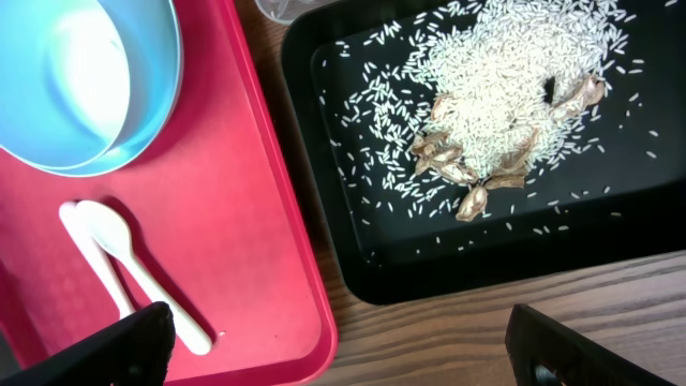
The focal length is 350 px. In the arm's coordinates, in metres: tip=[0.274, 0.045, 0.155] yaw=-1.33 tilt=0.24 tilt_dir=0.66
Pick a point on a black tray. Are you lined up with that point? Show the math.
Black tray: at (391, 275)
Where the gripper would land: (363, 195)
Error right in the picture ≈ 0.022 m
Error up in the picture ≈ -0.059 m
Picture right, in the arm's axes = (cos(yaw), sin(yaw)) = (cos(-1.33), sin(-1.33)) = (0.238, -0.971)
Picture up, in the arm's axes = (-sin(yaw), cos(yaw)) = (0.971, 0.238)
Move = error right * picture right + error up * picture up = 0.022 * (0.238, -0.971) + (-0.059) * (0.971, 0.238) = (-0.052, -0.035) m
Goal = tip + move = (0.274, 0.045) + (-0.052, -0.035) = (0.222, 0.010) m
Distance to move = sqrt((-0.052)^2 + (-0.035)^2) = 0.063 m
Lined up (within 0.02 m)? 0.063 >= 0.02, so no
